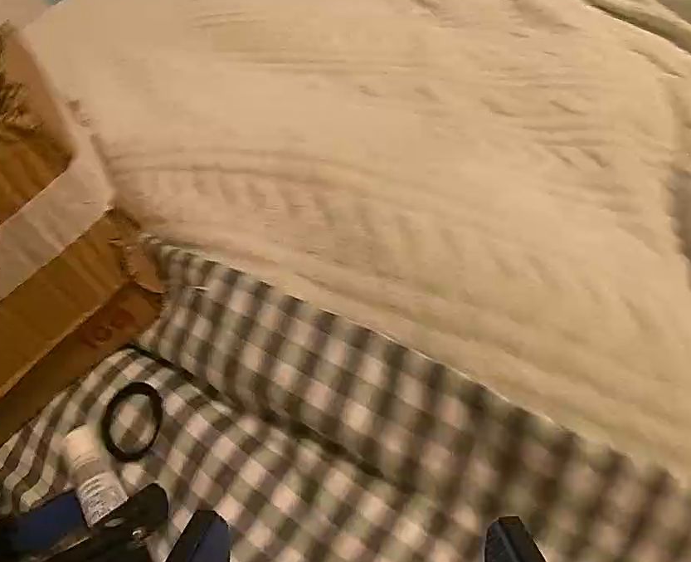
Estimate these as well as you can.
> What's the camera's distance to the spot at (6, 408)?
20.4 cm
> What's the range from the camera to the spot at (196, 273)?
25.2 cm
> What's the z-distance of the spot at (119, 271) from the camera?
21.3 cm
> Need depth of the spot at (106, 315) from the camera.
22.0 cm
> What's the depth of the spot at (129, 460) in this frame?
20.4 cm
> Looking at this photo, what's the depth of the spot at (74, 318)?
20.7 cm
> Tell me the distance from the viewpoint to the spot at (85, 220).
18.9 cm
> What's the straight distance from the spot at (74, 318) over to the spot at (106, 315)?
1.7 cm
